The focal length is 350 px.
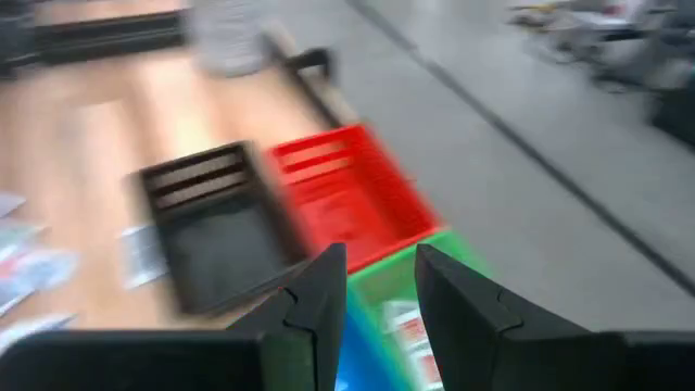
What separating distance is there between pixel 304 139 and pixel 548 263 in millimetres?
1351

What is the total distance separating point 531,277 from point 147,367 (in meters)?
1.511

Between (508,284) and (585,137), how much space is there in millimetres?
1126

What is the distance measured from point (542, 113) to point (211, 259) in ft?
7.041

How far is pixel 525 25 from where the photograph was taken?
8.840 feet

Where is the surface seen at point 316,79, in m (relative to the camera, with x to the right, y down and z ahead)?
(-0.043, -0.168, 0.506)

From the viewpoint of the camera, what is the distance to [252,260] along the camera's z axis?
0.336 metres

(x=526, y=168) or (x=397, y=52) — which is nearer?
(x=526, y=168)

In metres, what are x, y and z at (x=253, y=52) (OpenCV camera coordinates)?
(-0.133, -0.207, 0.505)

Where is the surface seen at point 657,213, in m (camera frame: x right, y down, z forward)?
(1.429, 0.077, 1.607)

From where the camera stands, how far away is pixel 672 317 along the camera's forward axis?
4.215 ft

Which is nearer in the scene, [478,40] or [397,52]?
[397,52]

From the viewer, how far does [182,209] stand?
0.361 meters

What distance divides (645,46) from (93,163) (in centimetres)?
293.3

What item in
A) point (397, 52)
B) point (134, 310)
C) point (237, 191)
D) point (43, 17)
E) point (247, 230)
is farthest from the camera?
point (397, 52)

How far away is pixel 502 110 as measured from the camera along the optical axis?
198.1 centimetres

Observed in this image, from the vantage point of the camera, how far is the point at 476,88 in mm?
2086

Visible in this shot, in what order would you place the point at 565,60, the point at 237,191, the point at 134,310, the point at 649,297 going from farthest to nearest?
1. the point at 565,60
2. the point at 649,297
3. the point at 237,191
4. the point at 134,310

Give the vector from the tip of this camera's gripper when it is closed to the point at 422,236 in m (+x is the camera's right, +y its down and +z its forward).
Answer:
(0.056, 0.016, 0.199)

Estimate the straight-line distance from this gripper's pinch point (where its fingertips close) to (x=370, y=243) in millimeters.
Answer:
255

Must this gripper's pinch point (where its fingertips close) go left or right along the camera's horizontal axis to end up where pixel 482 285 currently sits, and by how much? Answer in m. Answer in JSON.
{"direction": "right", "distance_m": 0.019}

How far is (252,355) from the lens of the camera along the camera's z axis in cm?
3.5

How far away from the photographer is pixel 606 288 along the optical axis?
133.5cm

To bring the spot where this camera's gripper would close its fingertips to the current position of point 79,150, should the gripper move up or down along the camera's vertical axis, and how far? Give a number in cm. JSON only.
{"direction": "up", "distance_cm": 7.1}

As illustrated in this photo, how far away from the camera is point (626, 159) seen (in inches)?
71.99

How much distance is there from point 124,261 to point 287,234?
0.153m

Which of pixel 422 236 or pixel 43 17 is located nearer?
pixel 422 236
